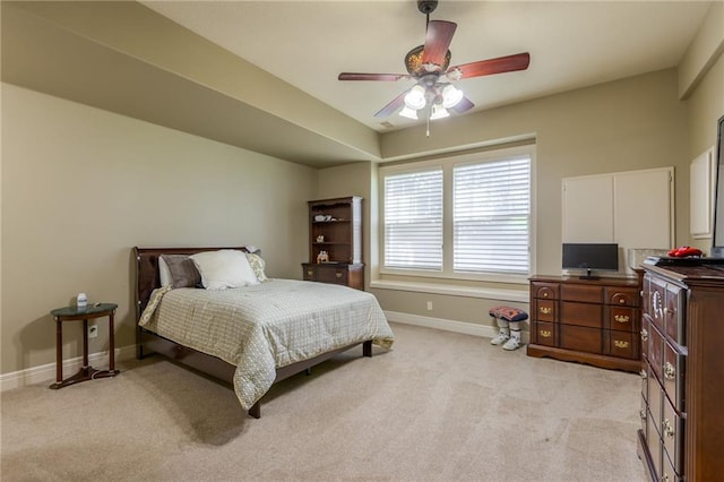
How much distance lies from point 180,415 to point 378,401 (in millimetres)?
1376

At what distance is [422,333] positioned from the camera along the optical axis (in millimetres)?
4270

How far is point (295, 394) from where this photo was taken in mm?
2562

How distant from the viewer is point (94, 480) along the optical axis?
1.63 m

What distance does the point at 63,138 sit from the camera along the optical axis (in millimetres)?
2943

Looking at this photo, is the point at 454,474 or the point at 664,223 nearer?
the point at 454,474

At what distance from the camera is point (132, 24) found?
2240 mm

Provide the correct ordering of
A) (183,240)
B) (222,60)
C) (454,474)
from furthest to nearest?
(183,240)
(222,60)
(454,474)

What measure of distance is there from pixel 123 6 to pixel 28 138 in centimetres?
152

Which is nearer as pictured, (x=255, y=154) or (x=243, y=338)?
(x=243, y=338)

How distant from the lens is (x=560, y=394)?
254cm

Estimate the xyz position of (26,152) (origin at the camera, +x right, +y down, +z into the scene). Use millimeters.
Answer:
(-2810, -744, 2752)

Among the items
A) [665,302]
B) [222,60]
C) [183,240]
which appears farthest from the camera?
[183,240]

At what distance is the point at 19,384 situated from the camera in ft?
8.80

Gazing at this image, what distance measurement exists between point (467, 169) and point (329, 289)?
2.55 metres

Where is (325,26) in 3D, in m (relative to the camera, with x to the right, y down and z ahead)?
(-0.28, -1.63, 2.50)

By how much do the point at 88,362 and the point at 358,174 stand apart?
13.0ft

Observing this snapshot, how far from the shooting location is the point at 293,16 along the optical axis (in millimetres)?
2383

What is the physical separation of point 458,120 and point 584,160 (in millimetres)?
1535

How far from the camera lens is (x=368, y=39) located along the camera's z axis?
2.65 metres

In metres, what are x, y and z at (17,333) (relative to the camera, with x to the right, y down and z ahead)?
(-2.85, 0.76, 2.71)

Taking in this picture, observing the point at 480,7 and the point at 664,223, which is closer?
the point at 480,7

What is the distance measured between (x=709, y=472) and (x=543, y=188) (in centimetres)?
311
